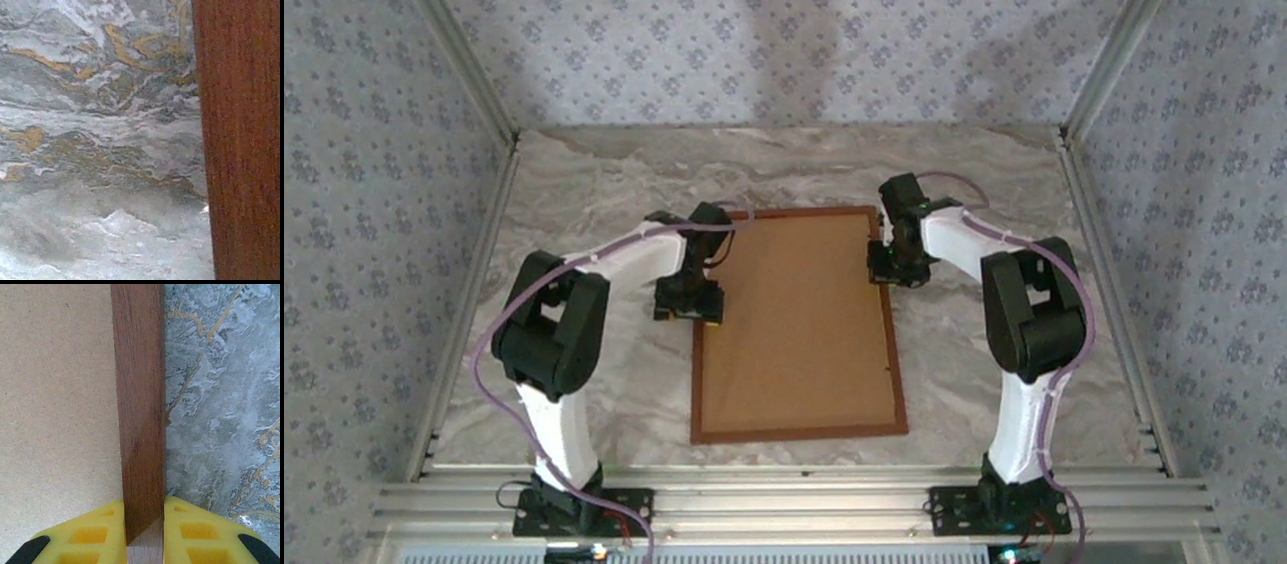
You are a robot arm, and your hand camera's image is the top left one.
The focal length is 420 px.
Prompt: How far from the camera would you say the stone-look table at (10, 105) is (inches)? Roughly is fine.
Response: 4 in

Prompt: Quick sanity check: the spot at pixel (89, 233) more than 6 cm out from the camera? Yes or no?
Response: Yes

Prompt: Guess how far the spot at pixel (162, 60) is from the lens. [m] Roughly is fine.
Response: 0.08 m

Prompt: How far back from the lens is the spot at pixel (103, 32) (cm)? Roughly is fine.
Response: 8 cm

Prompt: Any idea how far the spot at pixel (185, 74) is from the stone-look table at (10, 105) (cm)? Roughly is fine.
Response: 4 cm

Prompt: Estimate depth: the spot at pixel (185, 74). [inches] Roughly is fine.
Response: 3 in

